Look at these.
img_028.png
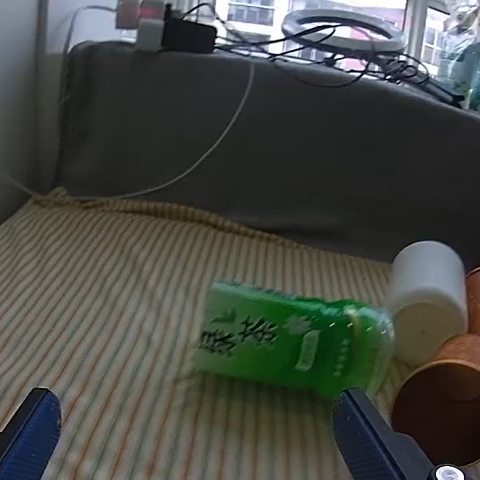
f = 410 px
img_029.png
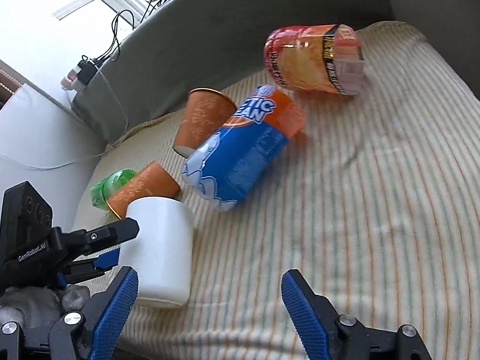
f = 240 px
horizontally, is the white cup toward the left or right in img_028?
Right.
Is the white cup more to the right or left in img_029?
Left.
